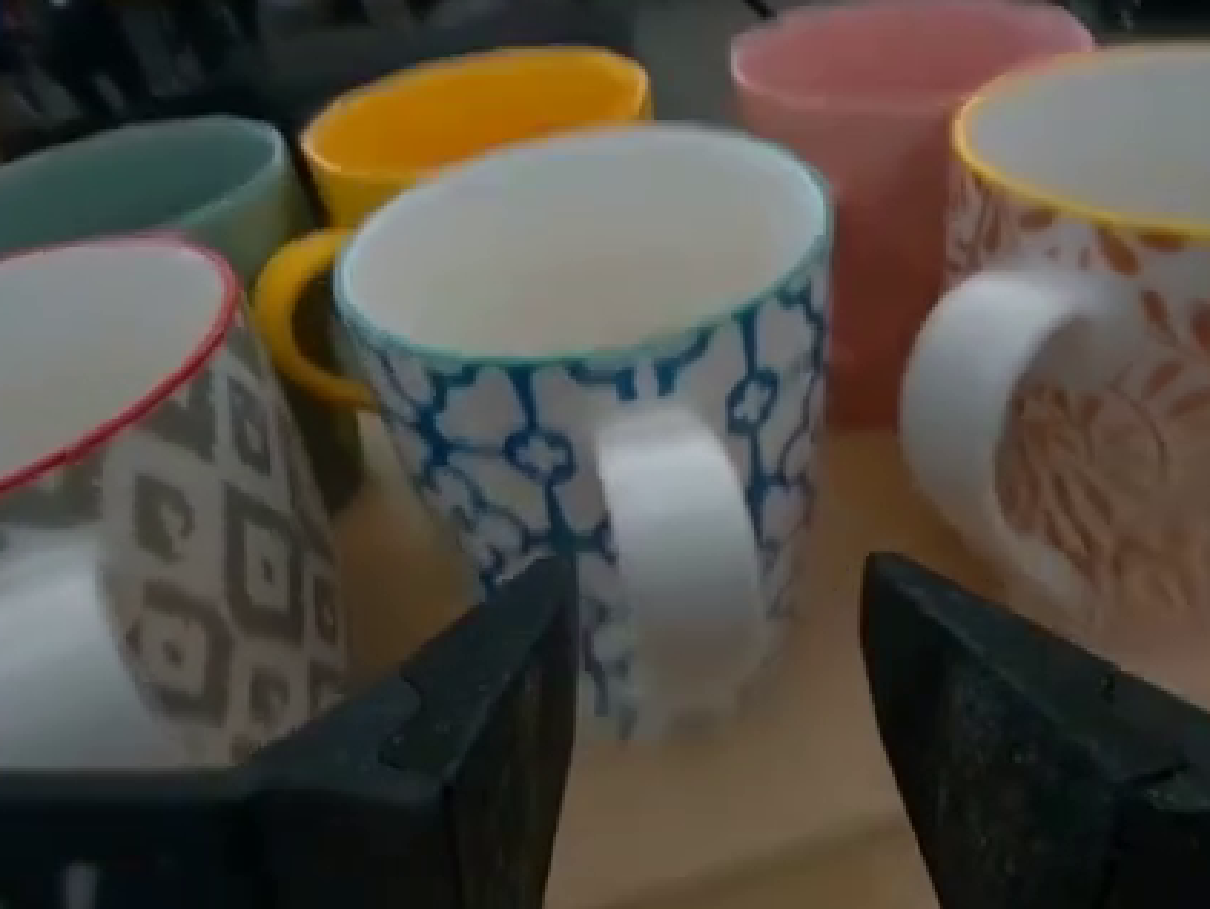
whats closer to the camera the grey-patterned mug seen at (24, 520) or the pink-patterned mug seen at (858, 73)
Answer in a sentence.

The grey-patterned mug sits closer.

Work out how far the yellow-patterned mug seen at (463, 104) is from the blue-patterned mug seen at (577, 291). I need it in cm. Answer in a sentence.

That's roughly 10.8 centimetres.

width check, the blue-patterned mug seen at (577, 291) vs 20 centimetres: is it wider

no

